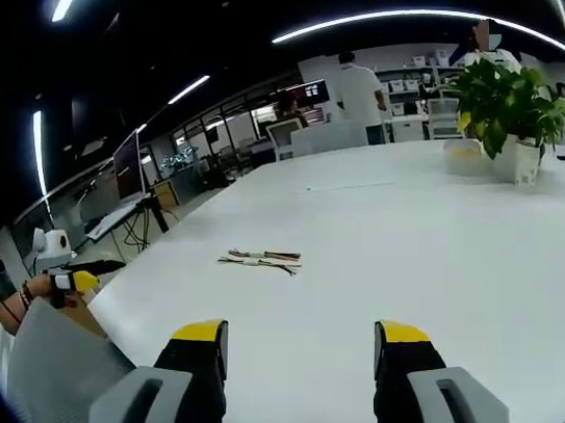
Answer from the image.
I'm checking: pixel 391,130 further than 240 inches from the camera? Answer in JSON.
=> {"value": false}
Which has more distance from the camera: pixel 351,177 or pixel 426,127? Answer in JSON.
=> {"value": "pixel 426,127"}
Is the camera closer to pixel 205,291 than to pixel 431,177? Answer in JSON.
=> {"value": true}
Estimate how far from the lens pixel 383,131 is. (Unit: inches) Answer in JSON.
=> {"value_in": 93.1}
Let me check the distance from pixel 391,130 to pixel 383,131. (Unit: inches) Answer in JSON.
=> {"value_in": 7.7}
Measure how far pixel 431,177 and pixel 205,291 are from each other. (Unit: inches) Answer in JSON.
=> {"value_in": 23.3}
